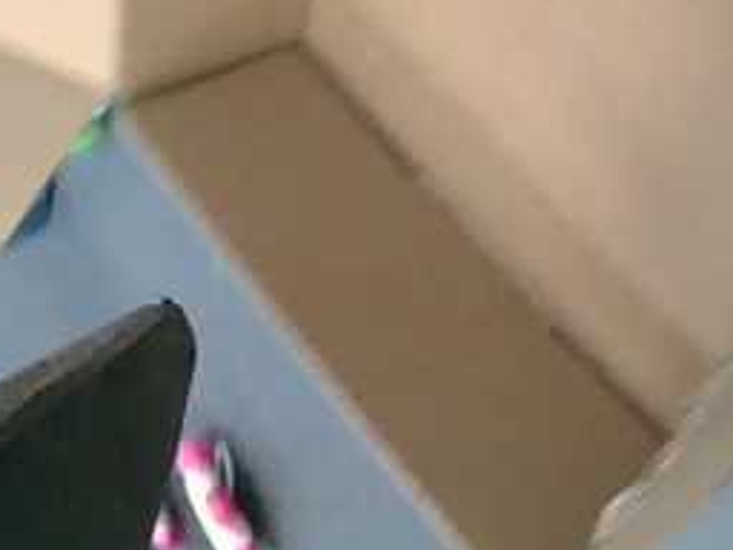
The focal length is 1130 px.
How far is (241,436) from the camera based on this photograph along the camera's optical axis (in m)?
0.528

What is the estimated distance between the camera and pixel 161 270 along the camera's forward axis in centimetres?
52.5

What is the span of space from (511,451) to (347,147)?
0.334 feet

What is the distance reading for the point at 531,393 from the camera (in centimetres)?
28.4

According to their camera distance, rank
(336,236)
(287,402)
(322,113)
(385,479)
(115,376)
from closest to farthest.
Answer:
1. (115,376)
2. (336,236)
3. (322,113)
4. (385,479)
5. (287,402)

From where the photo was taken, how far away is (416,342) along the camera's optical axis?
11.37 inches

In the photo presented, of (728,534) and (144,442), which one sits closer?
(144,442)

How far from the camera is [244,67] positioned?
0.334 metres

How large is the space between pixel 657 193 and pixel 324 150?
0.351ft

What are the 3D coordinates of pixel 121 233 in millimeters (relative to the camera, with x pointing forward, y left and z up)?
(548, 112, 21)

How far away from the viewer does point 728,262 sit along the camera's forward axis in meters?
0.241

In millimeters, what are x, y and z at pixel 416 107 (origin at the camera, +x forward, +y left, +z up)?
(314, -14, 47)

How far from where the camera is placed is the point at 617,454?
10.84 inches

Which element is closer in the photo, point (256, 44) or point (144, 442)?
point (144, 442)

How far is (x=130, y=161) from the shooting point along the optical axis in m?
0.506

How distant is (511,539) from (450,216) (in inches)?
3.75

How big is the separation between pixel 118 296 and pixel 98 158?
83 mm

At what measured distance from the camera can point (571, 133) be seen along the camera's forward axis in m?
0.266

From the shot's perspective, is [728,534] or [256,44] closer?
[728,534]

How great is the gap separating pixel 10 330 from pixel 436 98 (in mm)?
560

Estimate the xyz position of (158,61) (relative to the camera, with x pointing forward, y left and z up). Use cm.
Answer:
(31.9, 5.6, 5.9)

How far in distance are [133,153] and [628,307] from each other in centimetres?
28.5

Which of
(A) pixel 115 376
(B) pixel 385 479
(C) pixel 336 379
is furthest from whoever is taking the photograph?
(B) pixel 385 479
